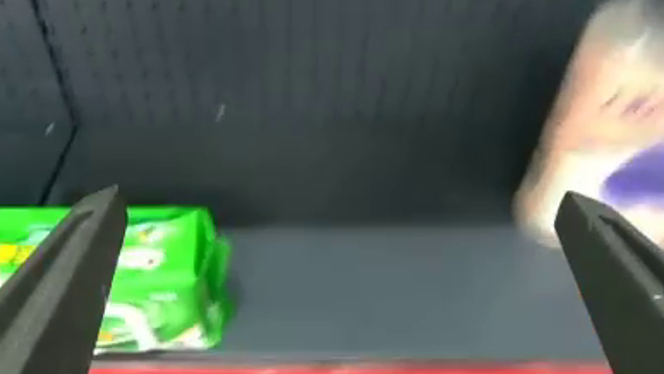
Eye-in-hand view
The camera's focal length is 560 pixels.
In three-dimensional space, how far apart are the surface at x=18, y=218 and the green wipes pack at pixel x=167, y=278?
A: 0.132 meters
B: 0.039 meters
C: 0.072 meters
A: 0.132 meters
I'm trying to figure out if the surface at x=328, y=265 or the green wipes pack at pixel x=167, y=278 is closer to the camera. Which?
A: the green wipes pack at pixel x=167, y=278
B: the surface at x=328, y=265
A: the green wipes pack at pixel x=167, y=278
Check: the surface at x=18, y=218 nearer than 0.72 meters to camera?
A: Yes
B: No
A: Yes
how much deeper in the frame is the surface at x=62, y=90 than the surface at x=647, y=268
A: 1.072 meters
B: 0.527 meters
B: 0.527 meters
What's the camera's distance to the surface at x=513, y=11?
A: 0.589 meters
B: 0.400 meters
A: 0.589 meters
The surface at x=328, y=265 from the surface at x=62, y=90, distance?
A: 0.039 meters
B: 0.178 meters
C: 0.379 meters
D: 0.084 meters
C: 0.379 meters
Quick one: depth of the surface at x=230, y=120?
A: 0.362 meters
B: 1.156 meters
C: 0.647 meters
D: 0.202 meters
C: 0.647 meters
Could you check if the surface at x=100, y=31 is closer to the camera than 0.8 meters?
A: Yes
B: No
A: Yes
